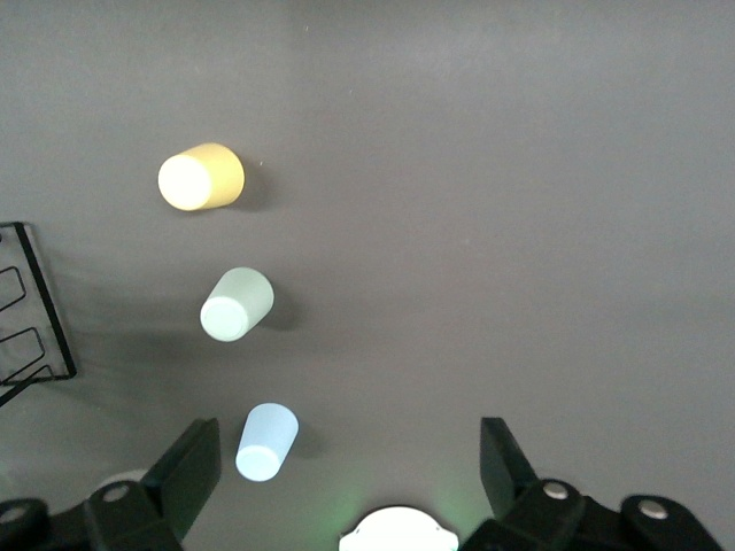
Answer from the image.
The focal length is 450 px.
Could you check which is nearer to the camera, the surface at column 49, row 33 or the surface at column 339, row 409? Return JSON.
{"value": "surface at column 49, row 33"}
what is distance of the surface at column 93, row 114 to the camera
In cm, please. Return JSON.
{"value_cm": 52.4}
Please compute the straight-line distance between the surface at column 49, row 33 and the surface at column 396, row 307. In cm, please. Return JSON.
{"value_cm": 51.5}
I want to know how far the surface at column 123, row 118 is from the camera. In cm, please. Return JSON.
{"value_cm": 52.5}
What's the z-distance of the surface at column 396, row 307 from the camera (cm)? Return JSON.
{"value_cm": 59.4}
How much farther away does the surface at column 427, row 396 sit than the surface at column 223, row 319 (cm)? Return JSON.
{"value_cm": 14.1}
